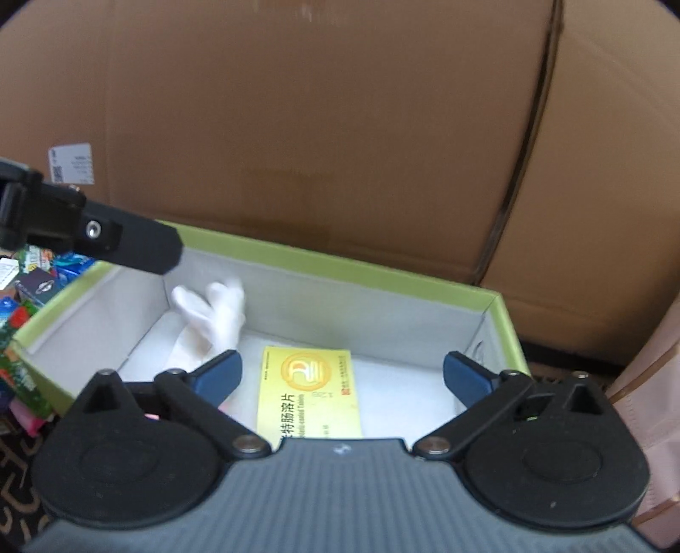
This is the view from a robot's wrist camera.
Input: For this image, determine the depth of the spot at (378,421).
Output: 22.2 cm.
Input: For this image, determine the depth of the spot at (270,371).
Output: 23.6 cm.
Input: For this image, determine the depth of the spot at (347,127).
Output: 23.0 cm.
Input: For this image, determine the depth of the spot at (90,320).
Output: 17.0 cm.
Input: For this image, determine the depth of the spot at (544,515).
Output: 3.2 cm.
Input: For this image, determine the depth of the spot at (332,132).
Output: 23.3 cm.
